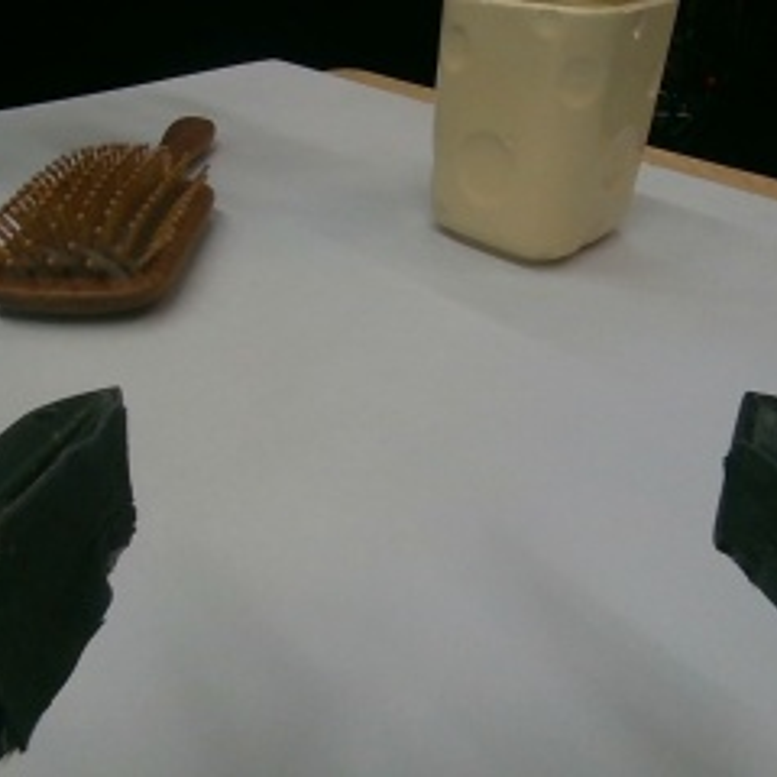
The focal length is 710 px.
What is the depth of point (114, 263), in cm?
28.2
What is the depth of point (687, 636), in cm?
17.3
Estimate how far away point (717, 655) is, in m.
0.169
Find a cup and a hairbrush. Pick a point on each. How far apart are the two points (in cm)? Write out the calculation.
Cup: pixel (551, 63), depth ≈ 27.5 cm
Hairbrush: pixel (89, 241), depth ≈ 29.1 cm
Difference in the image plane ≈ 19.9 cm
Depth difference = 29.1 − 27.5 = 1.6 cm
Straight-line distance = √(difference in the image plane² + depth difference²) = √(19.9² + 1.6²) = 20.0 cm
